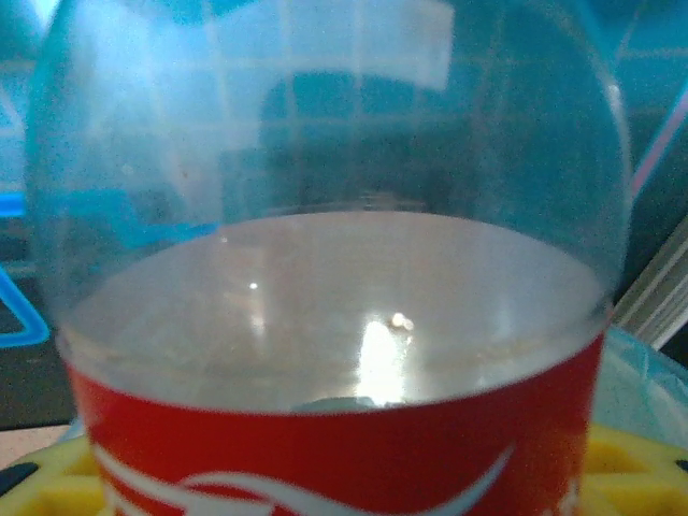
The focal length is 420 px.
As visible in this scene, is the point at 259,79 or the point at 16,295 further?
the point at 16,295

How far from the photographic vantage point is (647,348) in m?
0.168

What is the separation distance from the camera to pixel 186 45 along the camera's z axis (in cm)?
14.8

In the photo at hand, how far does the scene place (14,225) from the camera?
0.275m

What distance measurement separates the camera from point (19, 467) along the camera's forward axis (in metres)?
0.062

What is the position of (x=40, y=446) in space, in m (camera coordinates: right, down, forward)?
(-0.319, 0.193, 0.436)

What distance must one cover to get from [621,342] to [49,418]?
0.524m

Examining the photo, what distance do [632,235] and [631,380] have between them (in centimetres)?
22.5

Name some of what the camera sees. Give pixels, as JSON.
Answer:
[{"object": "upright clear plastic bottle", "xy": [333, 323]}]

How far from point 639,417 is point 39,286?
382 millimetres

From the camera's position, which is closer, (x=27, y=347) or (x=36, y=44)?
(x=36, y=44)

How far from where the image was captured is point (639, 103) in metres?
0.260

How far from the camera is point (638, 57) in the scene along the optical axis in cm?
23.9

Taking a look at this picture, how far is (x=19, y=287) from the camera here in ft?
1.029

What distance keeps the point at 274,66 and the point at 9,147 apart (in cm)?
18.8

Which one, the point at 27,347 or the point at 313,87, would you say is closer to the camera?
the point at 313,87

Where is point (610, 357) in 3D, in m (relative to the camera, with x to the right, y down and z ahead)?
(0.110, 0.040, 0.174)

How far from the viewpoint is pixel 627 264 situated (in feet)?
1.220
